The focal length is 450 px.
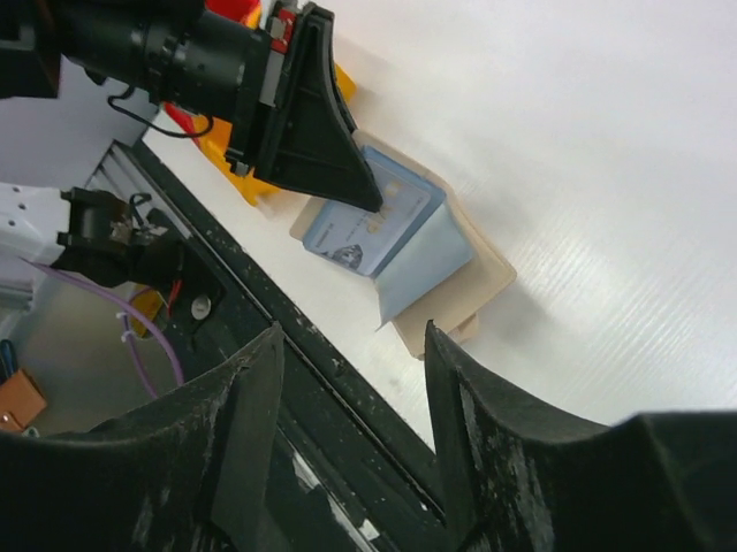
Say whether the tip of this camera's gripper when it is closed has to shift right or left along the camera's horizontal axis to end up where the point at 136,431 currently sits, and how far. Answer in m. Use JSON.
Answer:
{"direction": "left", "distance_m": 0.030}

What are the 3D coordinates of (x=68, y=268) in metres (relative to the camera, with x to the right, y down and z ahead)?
(-0.307, -0.010, 0.453)

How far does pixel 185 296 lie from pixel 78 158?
0.344 metres

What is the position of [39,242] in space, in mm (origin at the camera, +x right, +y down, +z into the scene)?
(-308, -34, 415)

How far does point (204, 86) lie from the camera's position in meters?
0.254

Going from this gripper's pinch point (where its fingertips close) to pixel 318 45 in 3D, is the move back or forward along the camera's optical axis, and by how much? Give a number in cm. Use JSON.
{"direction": "forward", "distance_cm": 9.7}

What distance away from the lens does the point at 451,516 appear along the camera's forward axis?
0.099m

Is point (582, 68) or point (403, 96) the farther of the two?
point (403, 96)

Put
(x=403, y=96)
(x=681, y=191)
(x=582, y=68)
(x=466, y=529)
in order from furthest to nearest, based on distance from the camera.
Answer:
(x=403, y=96) > (x=582, y=68) > (x=681, y=191) > (x=466, y=529)

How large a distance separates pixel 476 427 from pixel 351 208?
26.0 cm

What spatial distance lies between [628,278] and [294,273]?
0.306 m

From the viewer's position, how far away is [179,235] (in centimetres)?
57.5

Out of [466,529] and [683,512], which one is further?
[466,529]

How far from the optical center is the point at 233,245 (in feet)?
1.738

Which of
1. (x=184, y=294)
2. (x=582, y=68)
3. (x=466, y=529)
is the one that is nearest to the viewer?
(x=466, y=529)

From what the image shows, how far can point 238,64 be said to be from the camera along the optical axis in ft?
0.817

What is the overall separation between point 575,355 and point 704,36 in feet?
0.844

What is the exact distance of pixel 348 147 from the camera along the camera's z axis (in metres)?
0.286

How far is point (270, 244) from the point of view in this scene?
0.500 metres

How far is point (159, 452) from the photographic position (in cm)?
6.1

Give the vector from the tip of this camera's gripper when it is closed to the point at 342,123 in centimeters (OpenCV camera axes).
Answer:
(-1.2, -11.6, 13.2)

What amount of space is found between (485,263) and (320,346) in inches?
8.01

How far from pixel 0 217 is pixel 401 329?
14.50 inches

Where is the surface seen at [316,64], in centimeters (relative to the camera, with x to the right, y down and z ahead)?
(-3.1, -12.1, 25.5)

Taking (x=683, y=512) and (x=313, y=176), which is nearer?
(x=683, y=512)

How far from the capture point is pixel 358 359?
0.415 meters

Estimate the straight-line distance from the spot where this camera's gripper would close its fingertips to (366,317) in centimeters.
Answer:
27.2
